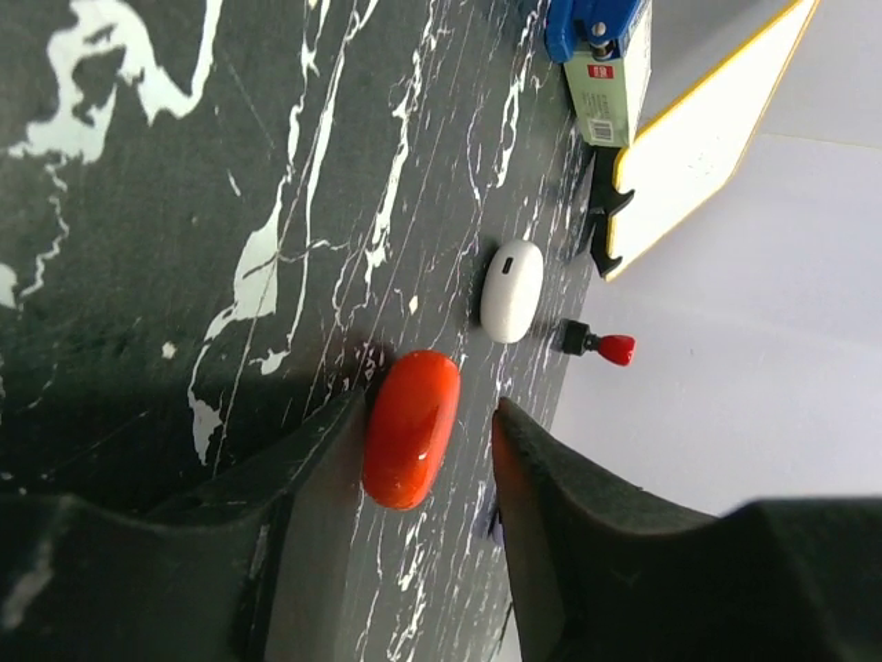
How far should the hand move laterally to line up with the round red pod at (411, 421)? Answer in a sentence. I need to move sideways to line up with the round red pod at (411, 421), and the move is 0.3 cm to the left.
